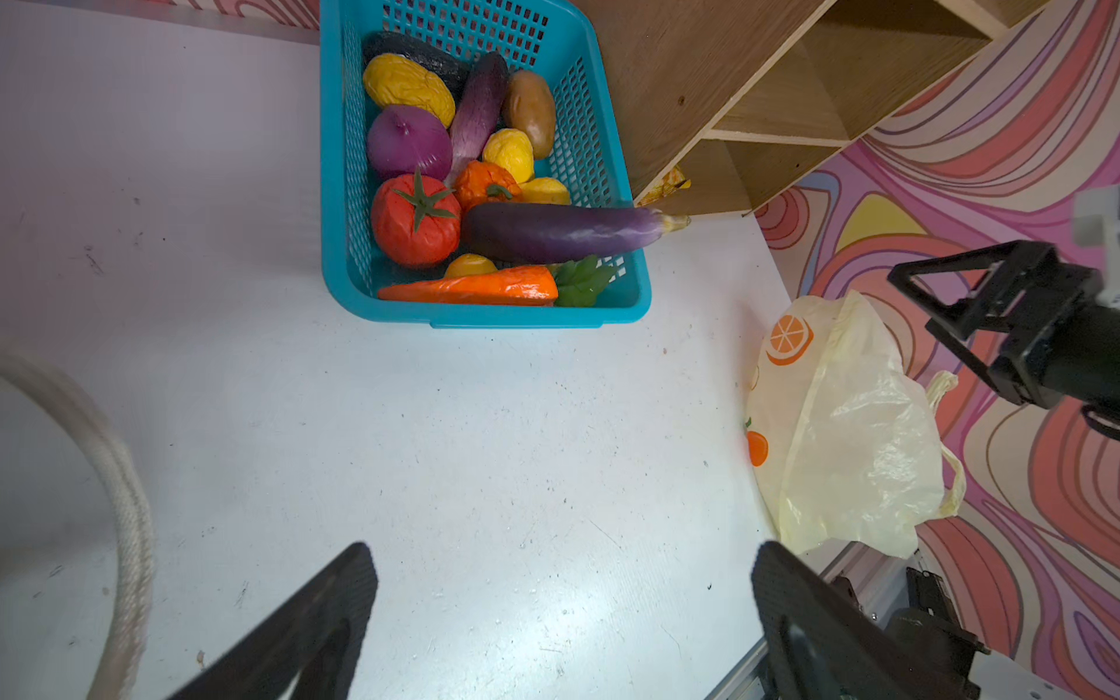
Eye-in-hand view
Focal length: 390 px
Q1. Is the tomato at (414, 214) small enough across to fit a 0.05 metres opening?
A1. no

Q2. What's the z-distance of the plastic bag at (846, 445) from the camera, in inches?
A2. 16.2 inches, roughly.

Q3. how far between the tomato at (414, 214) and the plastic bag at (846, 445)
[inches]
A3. My estimate is 18.6 inches.

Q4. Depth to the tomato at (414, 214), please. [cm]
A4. The depth is 32.4 centimetres.

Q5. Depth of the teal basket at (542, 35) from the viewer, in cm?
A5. Approximately 44.7 centimetres.

